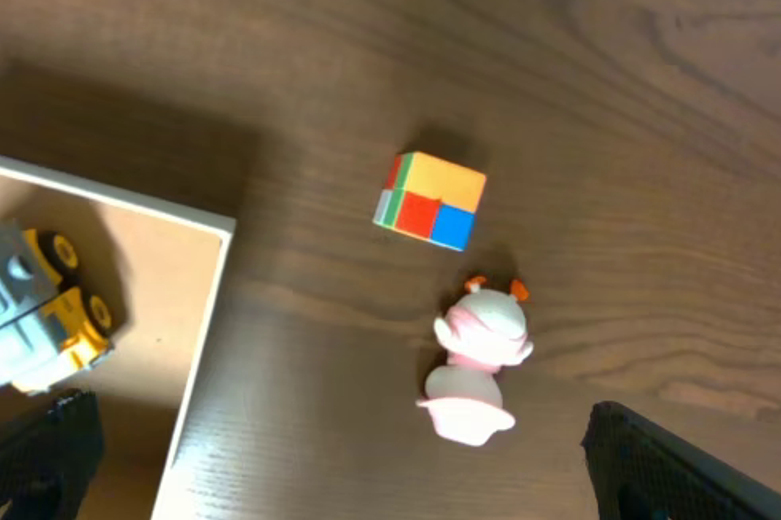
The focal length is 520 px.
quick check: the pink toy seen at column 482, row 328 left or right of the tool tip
Right, that's it.
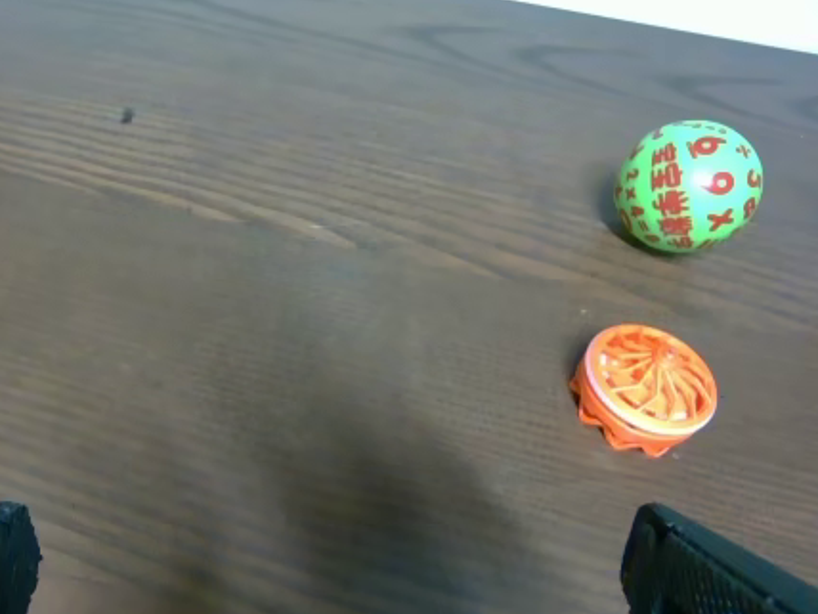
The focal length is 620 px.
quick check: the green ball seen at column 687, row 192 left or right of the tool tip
Right, that's it.
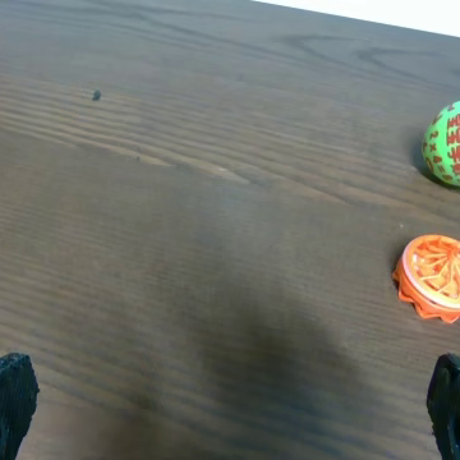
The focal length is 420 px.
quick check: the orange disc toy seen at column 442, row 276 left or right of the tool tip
Right, that's it.
